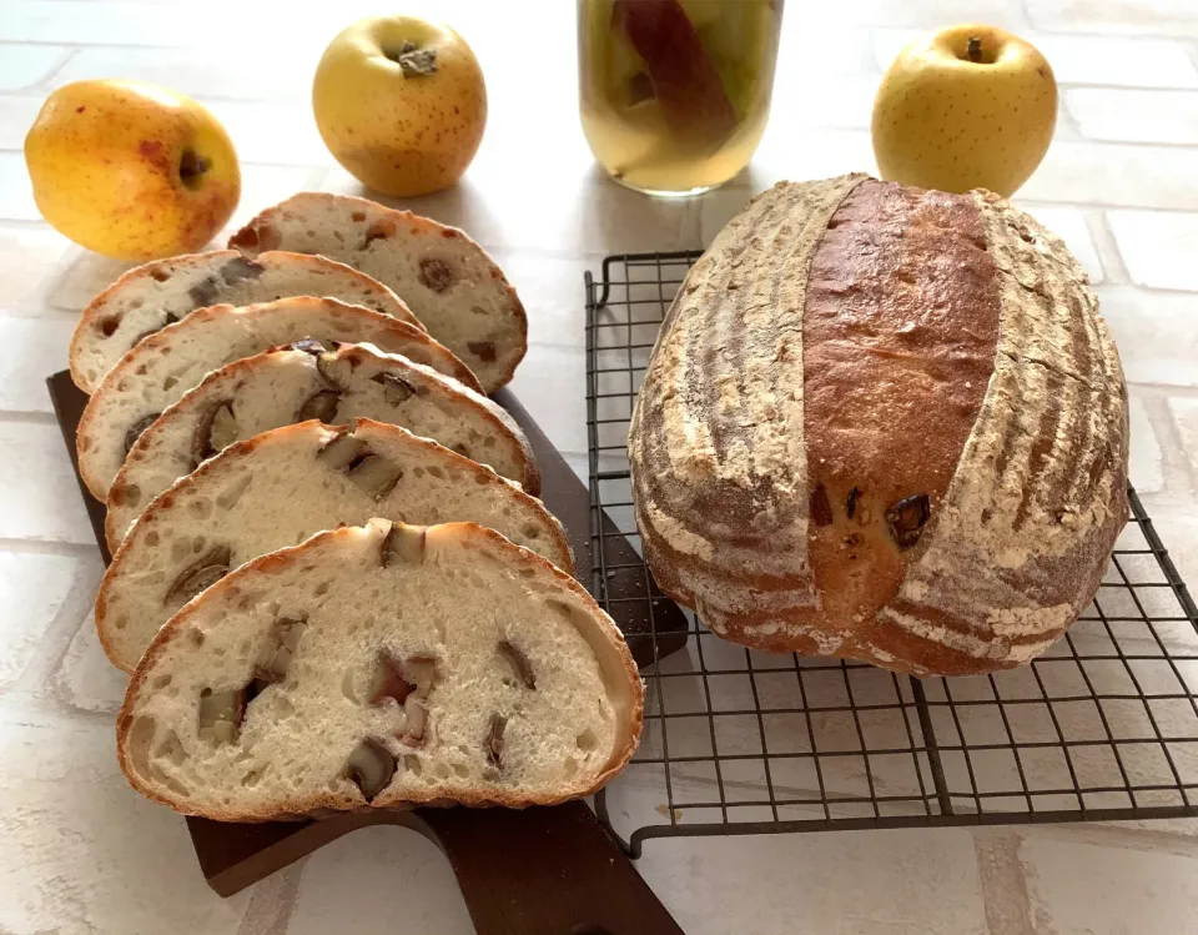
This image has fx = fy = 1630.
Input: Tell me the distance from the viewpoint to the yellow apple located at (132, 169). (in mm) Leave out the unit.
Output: 604
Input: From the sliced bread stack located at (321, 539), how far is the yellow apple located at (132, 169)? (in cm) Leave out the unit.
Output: 25
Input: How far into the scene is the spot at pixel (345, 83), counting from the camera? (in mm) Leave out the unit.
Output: 641
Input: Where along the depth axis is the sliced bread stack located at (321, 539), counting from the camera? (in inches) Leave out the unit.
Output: 17
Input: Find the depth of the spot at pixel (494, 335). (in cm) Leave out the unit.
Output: 56
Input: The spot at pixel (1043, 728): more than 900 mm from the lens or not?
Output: No
